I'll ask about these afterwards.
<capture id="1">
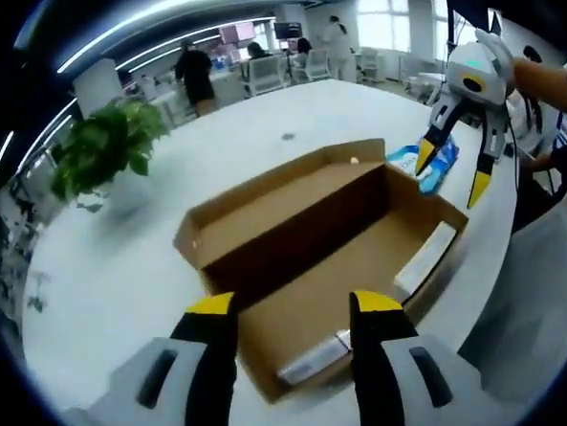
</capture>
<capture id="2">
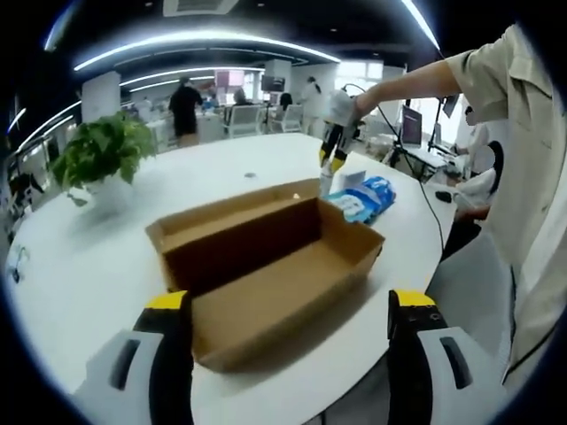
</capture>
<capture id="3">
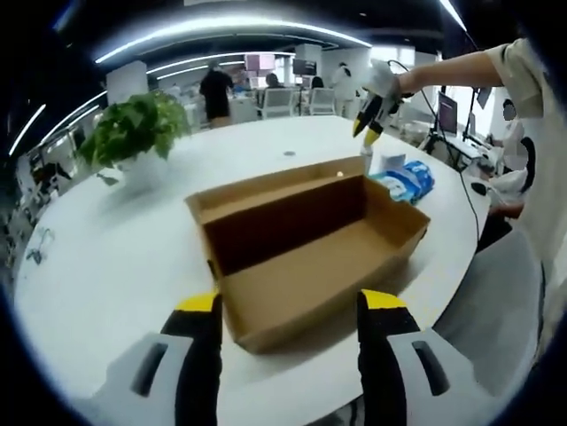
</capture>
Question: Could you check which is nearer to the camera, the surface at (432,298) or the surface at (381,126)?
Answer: the surface at (432,298)

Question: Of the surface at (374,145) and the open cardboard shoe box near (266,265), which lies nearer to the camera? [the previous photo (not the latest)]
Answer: the open cardboard shoe box near (266,265)

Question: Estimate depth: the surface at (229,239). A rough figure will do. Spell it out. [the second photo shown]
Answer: twenty-seven centimetres

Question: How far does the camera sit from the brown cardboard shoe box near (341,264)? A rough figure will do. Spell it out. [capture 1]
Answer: twenty-seven centimetres

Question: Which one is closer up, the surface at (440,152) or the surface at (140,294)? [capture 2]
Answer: the surface at (140,294)

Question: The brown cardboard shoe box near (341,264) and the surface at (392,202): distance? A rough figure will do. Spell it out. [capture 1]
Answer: thirteen centimetres

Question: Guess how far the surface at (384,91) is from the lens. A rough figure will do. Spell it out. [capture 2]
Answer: thirty-one centimetres

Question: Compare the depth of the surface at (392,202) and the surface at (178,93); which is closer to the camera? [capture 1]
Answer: the surface at (392,202)

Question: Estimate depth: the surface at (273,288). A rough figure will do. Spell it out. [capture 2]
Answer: twenty-eight centimetres

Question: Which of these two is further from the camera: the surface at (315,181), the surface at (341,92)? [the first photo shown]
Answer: the surface at (341,92)

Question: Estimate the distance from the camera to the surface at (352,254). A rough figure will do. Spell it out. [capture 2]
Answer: thirty-two centimetres

